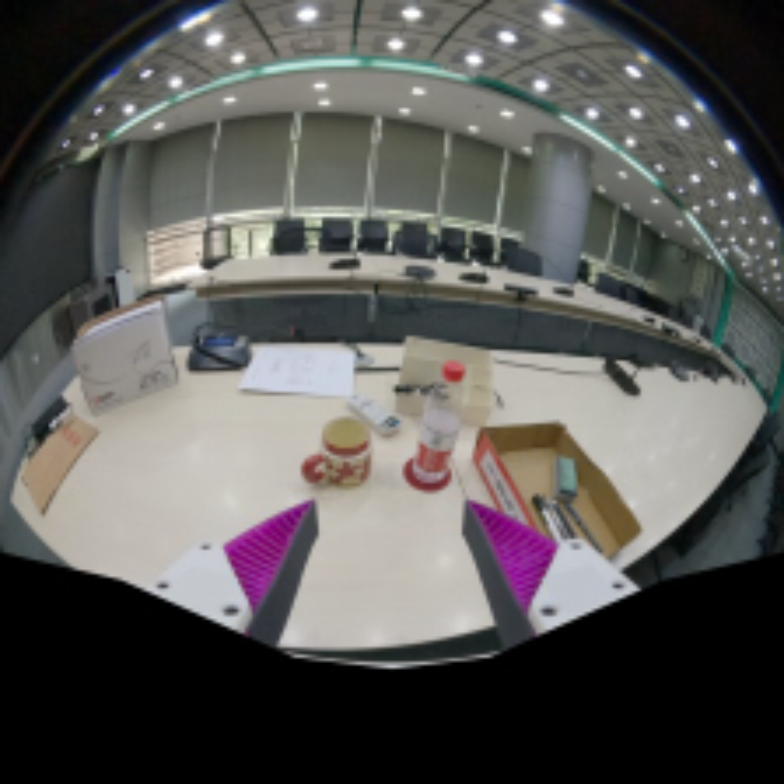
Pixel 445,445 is 10.2 cm above the table.
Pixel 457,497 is 0.0 cm above the table.
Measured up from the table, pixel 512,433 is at 5.2 cm.
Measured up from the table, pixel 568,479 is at 3.4 cm.
